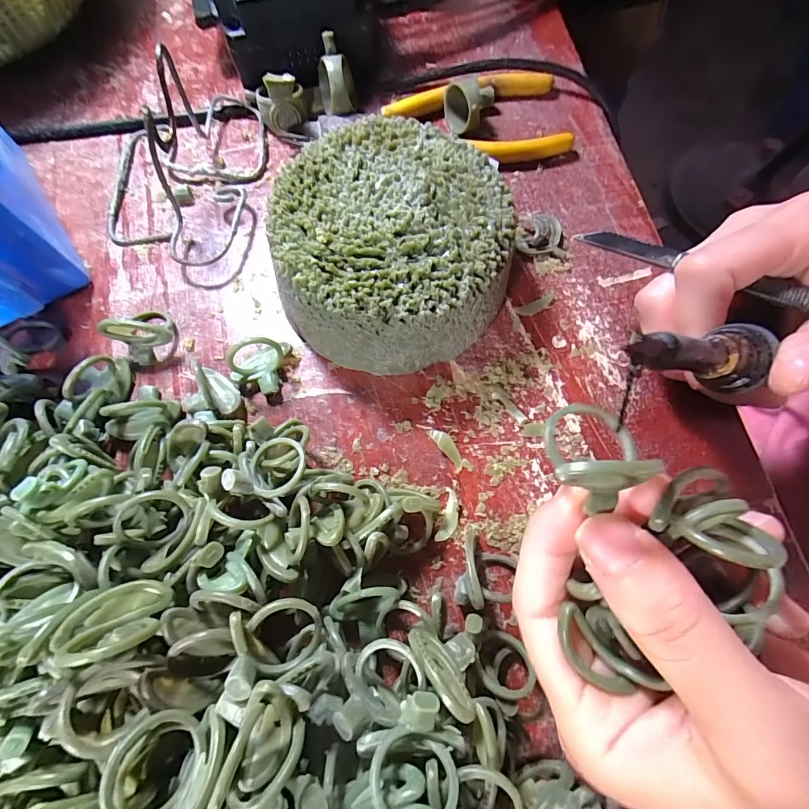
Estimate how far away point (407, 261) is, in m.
0.155
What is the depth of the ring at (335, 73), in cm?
21.4
